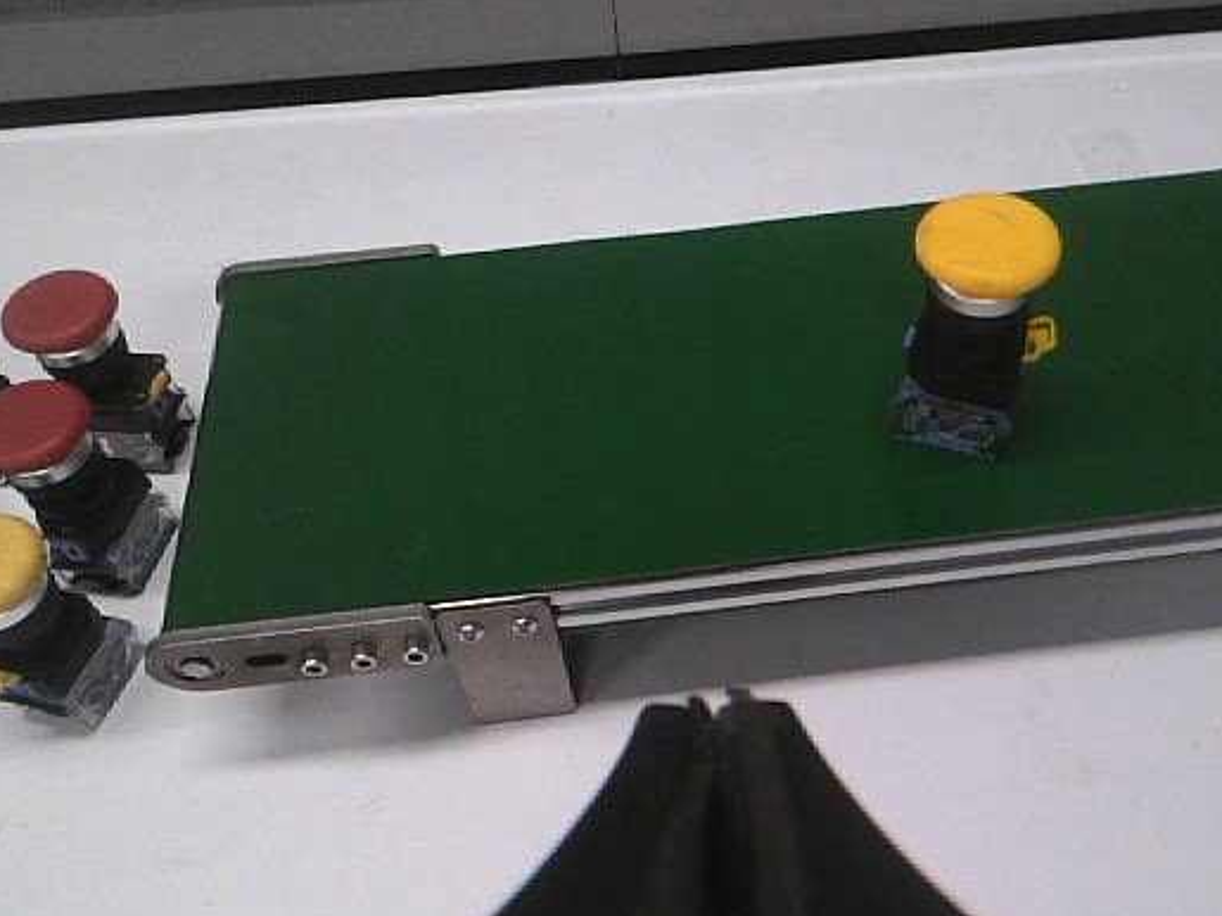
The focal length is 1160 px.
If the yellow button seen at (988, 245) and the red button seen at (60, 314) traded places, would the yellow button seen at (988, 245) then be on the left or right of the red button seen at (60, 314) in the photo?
Left.
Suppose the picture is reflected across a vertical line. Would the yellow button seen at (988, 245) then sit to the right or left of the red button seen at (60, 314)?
Left.
